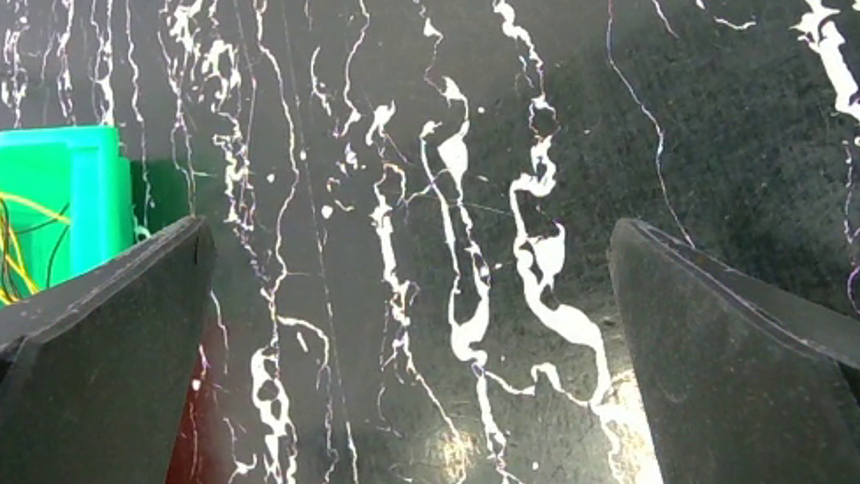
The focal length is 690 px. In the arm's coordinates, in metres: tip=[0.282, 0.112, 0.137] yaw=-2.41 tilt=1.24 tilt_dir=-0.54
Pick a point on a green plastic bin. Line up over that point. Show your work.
Green plastic bin: pixel (69, 169)
Spot straight below the gripper: (642, 270)
Error right in the image ≈ -0.363 m
Error up in the image ≈ 0.082 m
Image right, in the arm's axes = (cos(yaw), sin(yaw)) = (cos(-2.41), sin(-2.41)) = (-0.744, -0.668)
Image up, in the arm's axes = (-sin(yaw), cos(yaw)) = (0.668, -0.744)
Move = error right × image right + error up × image up = -0.363 × (-0.744, -0.668) + 0.082 × (0.668, -0.744) = (0.325, 0.181) m
Target = tip + move = (0.282, 0.112) + (0.325, 0.181) = (0.607, 0.293) m
Distance to move = √(0.325² + 0.181²) = 0.372 m
Lined up to begin with (within 0.02 m)? 0.372 ≥ 0.02, so no
